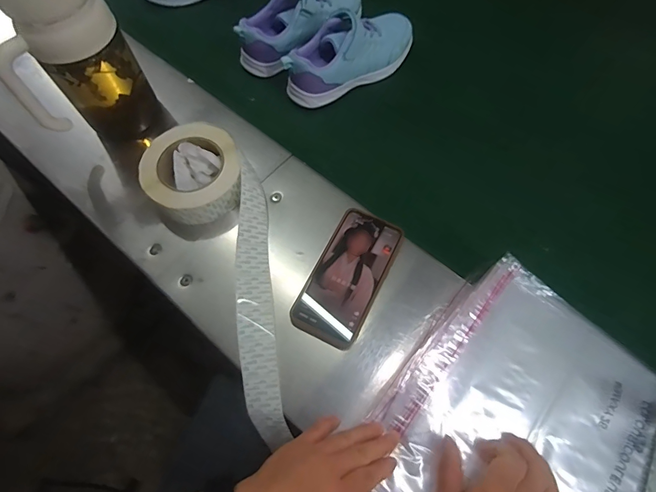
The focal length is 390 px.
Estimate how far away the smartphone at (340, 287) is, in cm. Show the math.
Opposite edges: (376, 217), (316, 338)
Physical size across the line of sight ≈ 15.4 cm
Size in pixels = √((376 - 316)² + (338 - 217)²) = 135 px
Depth = focal length · physical size / size in pixels = 390 · 15.4 / 135 = 44.5 cm
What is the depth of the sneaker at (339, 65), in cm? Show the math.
Opposite edges: (287, 80), (411, 23)
Physical size across the line of sight ≈ 20.1 cm
Size in pixels = √((411 - 287)² + (80 - 23)²) = 136 px
Depth = focal length · physical size / size in pixels = 390 · 20.1 / 136 = 57.6 cm
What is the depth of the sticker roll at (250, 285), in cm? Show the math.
Opposite edges: (152, 140), (291, 439)
Physical size across the line of sight ≈ 38.2 cm
Size in pixels = √((291 - 152)² + (439 - 140)²) = 330 px
Depth = focal length · physical size / size in pixels = 390 · 38.2 / 330 = 45.1 cm
